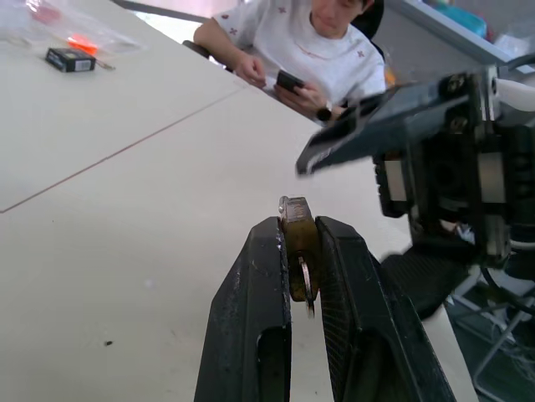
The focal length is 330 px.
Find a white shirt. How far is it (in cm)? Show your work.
Position in the image: (273, 29)
Edges: (230, 38), (384, 62)
Apparent size = √((384 - 230)² + (62 - 38)²) = 156 px
Real size ≈ 46.5 cm
Depth = focal length × real size / apparent size = 330 × 46.5 / 156 = 98.4 cm
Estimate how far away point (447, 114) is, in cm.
12.4
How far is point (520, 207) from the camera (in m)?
0.12
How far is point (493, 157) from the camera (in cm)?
12.4
